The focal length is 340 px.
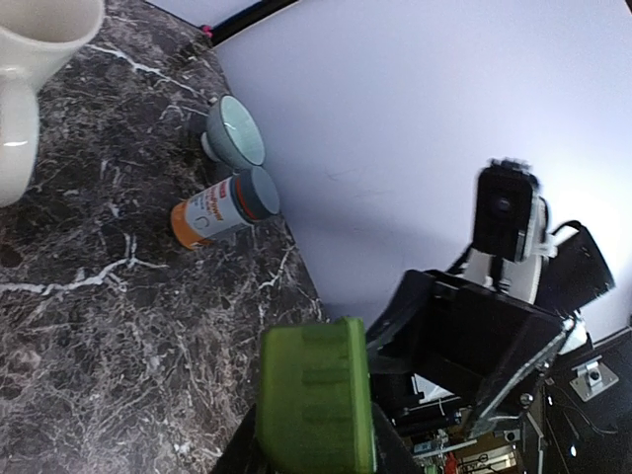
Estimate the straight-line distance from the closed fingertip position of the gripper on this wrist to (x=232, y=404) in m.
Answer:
0.27

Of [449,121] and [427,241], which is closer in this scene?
[449,121]

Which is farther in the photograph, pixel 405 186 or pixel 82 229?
pixel 405 186

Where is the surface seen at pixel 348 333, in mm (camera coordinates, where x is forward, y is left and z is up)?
(74, -9, -21)

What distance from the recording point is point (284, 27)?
24.89 inches

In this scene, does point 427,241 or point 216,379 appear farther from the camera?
point 427,241

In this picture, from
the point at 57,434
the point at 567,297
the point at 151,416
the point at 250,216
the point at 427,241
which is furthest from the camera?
the point at 427,241

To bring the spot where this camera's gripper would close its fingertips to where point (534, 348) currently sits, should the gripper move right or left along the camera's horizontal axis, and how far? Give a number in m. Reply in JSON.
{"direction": "right", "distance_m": 0.107}

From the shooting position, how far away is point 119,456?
0.18 meters

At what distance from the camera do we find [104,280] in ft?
0.77

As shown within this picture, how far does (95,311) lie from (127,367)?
0.05 m

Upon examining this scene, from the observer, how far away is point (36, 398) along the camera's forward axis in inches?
5.79

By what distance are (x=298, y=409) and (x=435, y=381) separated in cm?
16.5

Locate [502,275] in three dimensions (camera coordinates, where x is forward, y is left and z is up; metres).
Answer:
(0.187, -0.121, -0.023)

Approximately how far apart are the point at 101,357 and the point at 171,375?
0.07m

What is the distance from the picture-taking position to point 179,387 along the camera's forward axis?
0.875 feet

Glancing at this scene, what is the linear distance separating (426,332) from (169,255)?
24.7cm

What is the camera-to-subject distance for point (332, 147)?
0.67m

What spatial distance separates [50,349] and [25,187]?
0.13 meters

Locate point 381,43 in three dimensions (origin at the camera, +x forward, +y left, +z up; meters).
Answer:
(0.595, -0.149, 0.391)

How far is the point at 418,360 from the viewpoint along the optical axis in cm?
20.3

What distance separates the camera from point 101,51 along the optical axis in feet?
0.96

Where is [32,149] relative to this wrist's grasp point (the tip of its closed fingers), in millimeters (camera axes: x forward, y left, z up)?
(2, 106, 87)

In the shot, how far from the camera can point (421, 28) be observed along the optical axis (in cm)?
56.7

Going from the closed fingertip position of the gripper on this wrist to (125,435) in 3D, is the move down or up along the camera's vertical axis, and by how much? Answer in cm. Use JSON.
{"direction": "down", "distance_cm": 9.2}

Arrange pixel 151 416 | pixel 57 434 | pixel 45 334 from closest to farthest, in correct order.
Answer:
pixel 57 434
pixel 45 334
pixel 151 416

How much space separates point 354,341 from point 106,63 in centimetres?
39.0
